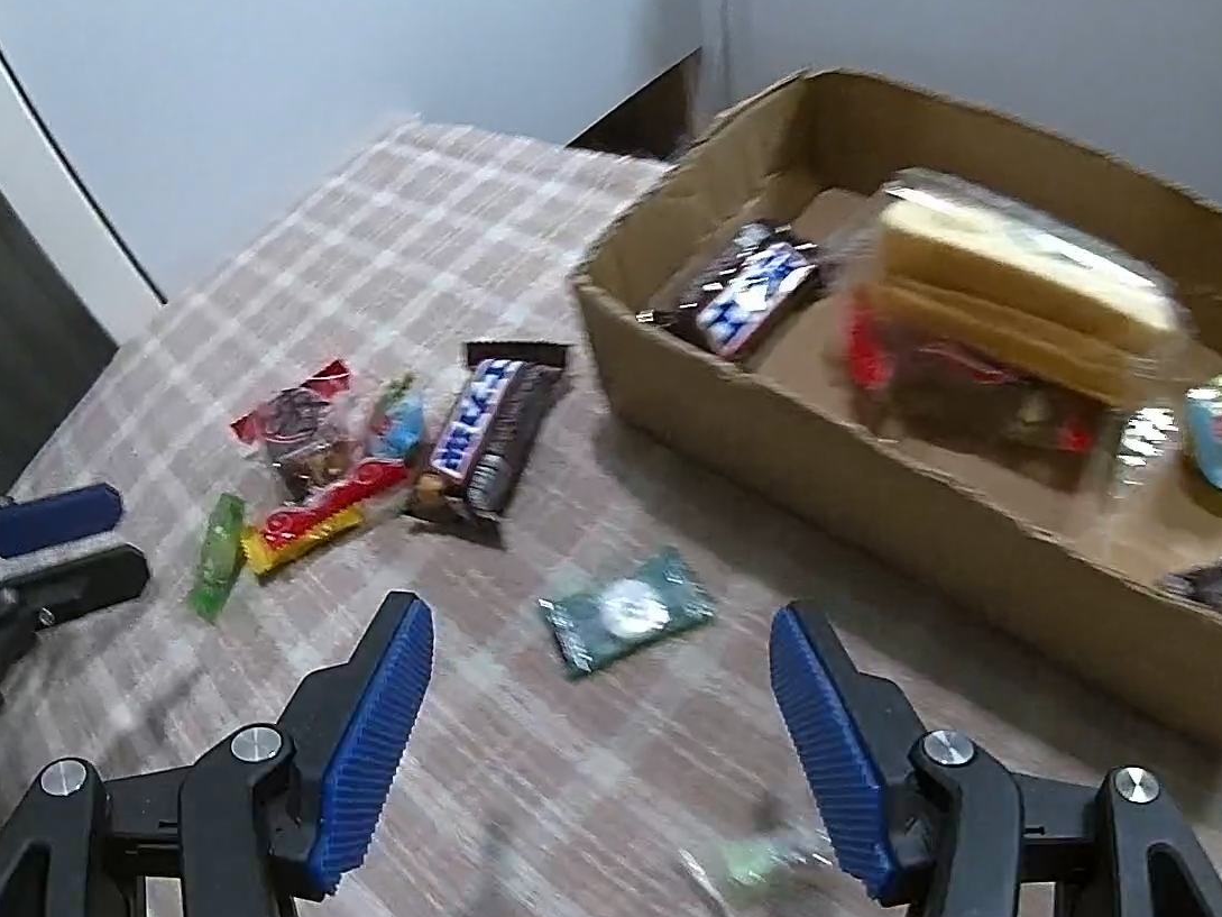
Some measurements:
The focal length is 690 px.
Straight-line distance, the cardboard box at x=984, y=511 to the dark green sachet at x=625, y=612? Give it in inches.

About 4.1 in.

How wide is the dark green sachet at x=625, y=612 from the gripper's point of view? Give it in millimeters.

About 23 mm.

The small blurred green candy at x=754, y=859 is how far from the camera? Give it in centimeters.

About 14.9 cm.

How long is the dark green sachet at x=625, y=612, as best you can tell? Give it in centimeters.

About 4.5 cm.

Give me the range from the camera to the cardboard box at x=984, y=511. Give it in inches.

About 5.1 in.

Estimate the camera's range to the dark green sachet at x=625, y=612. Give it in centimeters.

About 19.6 cm.

